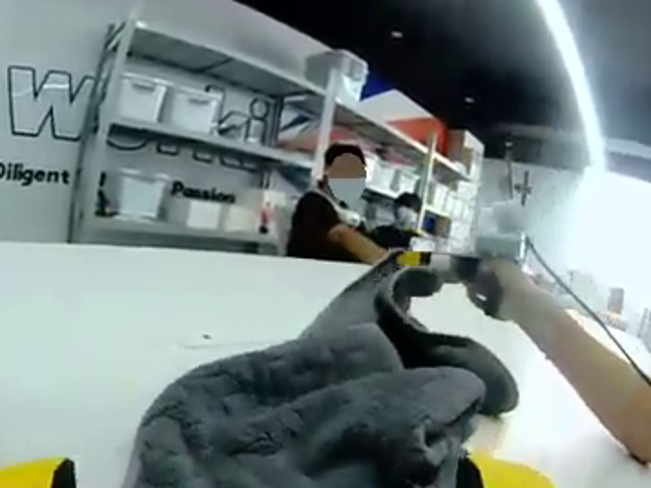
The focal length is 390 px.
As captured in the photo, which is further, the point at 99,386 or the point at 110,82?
the point at 110,82

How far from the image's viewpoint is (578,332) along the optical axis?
370mm

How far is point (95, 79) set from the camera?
2.068 metres

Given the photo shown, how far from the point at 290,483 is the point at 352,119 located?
3298 mm

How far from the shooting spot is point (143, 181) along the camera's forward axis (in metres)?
2.027

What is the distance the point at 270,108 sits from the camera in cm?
313.3

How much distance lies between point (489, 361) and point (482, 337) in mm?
423

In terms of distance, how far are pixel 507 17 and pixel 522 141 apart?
3.187 m

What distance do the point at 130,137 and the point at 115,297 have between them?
2262mm

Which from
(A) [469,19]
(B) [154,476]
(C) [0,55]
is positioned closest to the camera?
(B) [154,476]

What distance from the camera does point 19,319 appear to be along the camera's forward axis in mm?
315

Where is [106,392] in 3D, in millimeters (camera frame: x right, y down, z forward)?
(-165, 111, 244)

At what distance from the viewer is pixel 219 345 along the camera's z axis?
1.317 feet

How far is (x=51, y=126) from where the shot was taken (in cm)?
192.2

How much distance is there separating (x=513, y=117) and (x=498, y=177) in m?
1.242

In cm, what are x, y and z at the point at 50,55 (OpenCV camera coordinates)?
(-166.2, -129.7, 179.4)

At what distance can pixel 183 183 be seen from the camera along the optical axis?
269.5 centimetres

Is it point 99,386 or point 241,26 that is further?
point 241,26

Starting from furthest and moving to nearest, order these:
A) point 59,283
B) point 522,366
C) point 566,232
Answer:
point 566,232 → point 522,366 → point 59,283

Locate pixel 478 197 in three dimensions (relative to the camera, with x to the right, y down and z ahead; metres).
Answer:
(2.395, -0.766, 5.688)

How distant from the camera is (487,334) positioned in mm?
760

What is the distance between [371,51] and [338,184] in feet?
7.717

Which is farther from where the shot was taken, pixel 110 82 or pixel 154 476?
pixel 110 82
